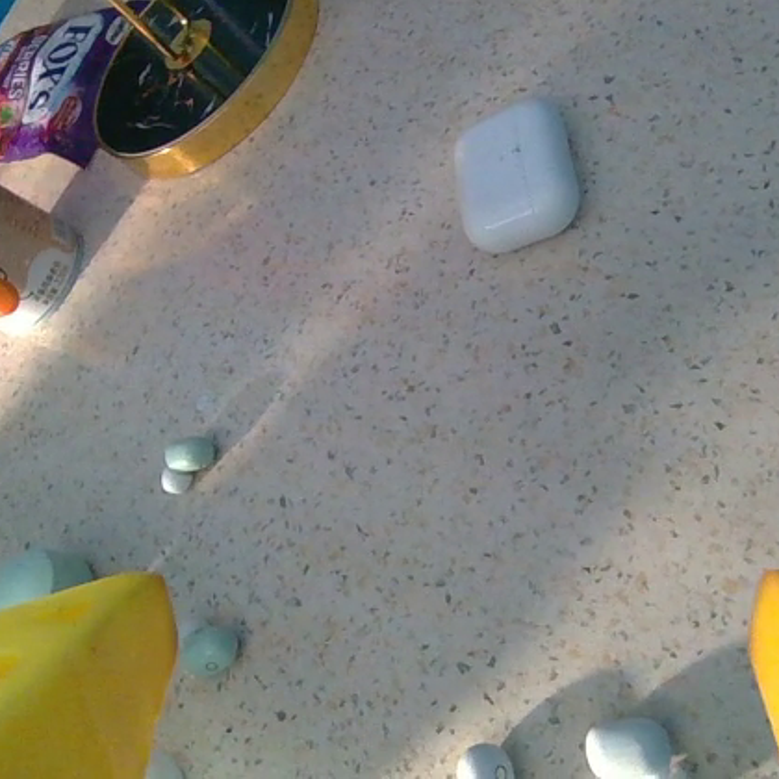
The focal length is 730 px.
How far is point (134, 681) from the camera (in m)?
0.084
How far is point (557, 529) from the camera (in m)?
0.225
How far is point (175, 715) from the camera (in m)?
0.266
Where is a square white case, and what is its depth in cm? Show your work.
Pixel: (516, 173)
Endpoints: (457, 190), (574, 161)
Apparent span = √((574 − 457)² + (190 − 161)²) = 121 px
Actual span ≈ 4.4 cm
Depth = focal length × actual span ÷ apparent span = 730 × 4.4 ÷ 121 = 26.5 cm
